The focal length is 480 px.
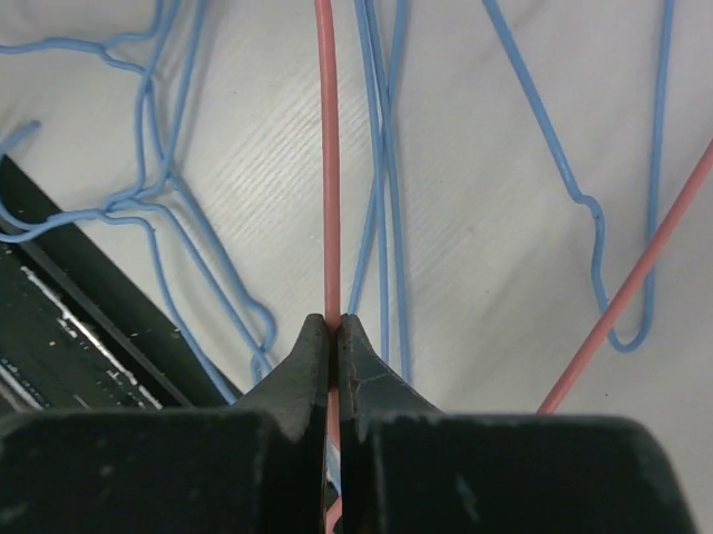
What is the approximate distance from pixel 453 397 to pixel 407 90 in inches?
6.05

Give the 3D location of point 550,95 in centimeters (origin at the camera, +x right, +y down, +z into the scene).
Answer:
(8.6, -7.7, 21.7)

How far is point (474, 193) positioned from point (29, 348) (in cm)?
27.5

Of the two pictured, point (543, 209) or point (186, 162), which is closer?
point (543, 209)

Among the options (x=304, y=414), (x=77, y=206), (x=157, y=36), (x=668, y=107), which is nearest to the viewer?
(x=304, y=414)

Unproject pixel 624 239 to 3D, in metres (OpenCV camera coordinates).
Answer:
(0.122, -0.012, 0.222)

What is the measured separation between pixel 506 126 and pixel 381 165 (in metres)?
0.059

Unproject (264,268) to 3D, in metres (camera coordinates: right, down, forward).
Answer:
(-0.049, 0.001, 0.253)

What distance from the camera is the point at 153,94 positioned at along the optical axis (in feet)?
0.807

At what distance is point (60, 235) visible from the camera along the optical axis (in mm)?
273

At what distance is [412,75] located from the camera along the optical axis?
22.4 cm

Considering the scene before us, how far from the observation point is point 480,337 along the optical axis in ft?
0.790

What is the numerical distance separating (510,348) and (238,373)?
146 millimetres

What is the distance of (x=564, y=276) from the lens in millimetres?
229

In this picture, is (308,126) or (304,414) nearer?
(304,414)

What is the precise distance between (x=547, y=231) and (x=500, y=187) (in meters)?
0.030

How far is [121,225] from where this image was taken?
0.263 meters

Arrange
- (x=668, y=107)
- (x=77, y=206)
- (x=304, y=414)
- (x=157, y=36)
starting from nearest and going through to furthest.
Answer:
(x=304, y=414)
(x=668, y=107)
(x=157, y=36)
(x=77, y=206)

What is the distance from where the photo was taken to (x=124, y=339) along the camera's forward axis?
0.277 metres

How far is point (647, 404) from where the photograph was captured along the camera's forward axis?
23.4 centimetres

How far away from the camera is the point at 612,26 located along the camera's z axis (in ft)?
0.683

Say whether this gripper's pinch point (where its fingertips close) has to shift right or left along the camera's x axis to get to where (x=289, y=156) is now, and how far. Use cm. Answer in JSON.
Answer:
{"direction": "left", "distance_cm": 2.7}

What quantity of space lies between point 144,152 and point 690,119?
0.853 feet

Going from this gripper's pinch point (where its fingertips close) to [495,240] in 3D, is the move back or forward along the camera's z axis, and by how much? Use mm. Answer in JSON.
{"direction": "forward", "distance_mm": 82}

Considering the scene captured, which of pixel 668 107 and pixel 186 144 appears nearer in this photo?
pixel 668 107

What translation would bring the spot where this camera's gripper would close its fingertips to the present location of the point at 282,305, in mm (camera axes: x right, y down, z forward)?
(-33, 3, 106)

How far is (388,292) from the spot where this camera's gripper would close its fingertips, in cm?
9.8
